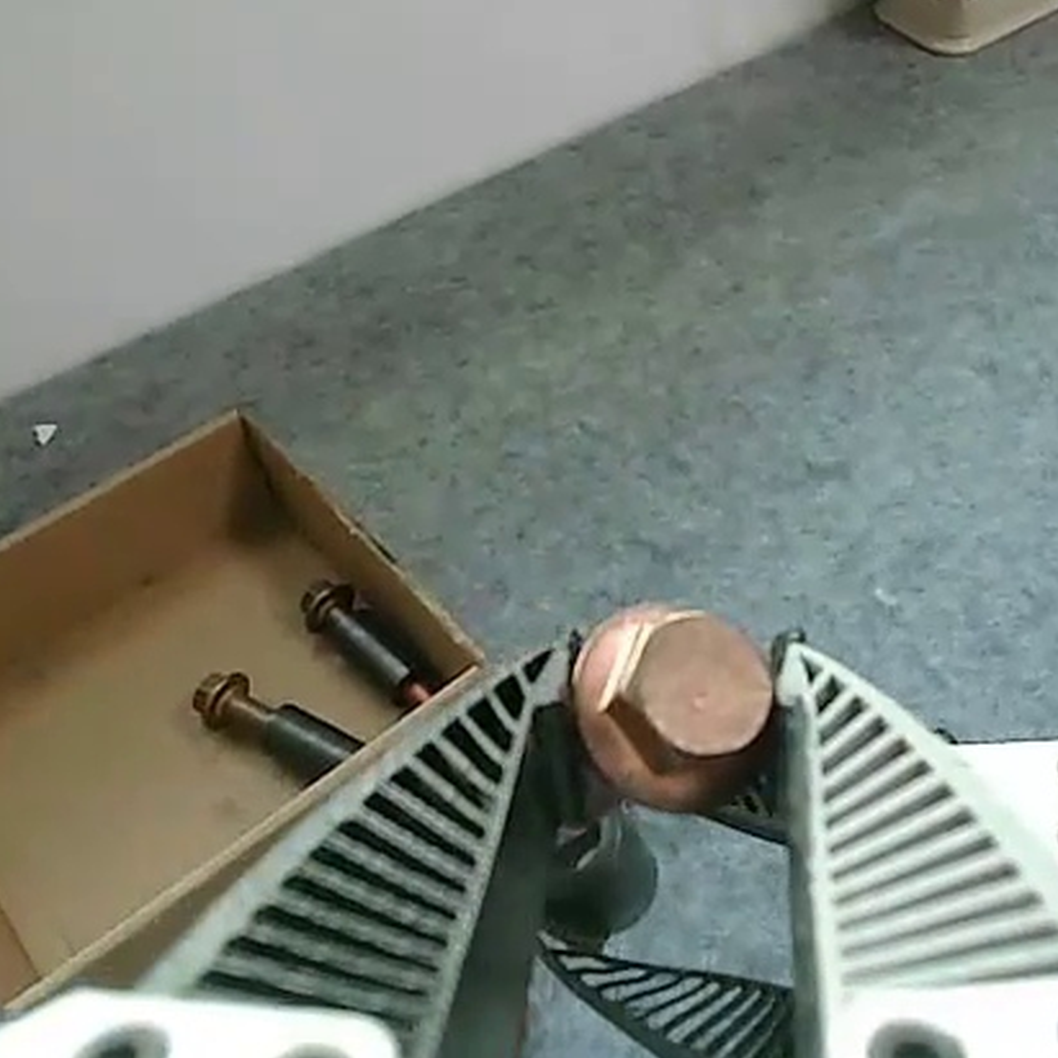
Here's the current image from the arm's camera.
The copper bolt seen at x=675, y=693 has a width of 0.020 m.
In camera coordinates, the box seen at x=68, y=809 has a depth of 0.374 m.
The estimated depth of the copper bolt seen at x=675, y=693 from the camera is 0.115 m.
